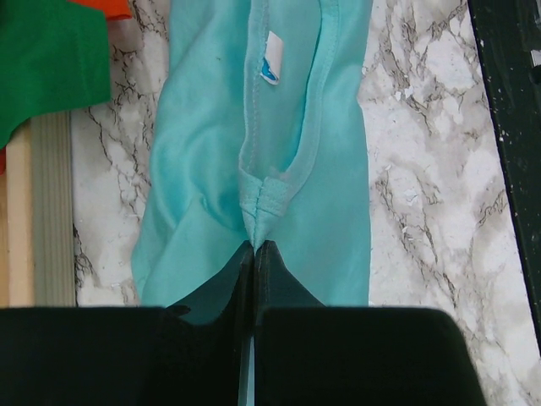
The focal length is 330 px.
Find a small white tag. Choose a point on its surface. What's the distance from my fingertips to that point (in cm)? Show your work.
Where the fingertips would meet: at (257, 248), depth ≈ 14.9 cm
Small white tag: at (270, 68), depth ≈ 21.8 cm
Ahead = object depth - fingertip depth = 21.8 - 14.9 = 6.9 cm
Right of the fingertips ≈ 0.5 cm
Down from the fingertips ≈ -11.1 cm
Straight-line distance = sqrt(ahead^2 + right^2 + down^2) = sqrt(6.9^2 + 0.5^2 + (-11.1)^2) = 13.1 cm
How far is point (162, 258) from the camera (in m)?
0.219
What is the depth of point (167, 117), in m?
0.229
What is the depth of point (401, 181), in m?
0.288
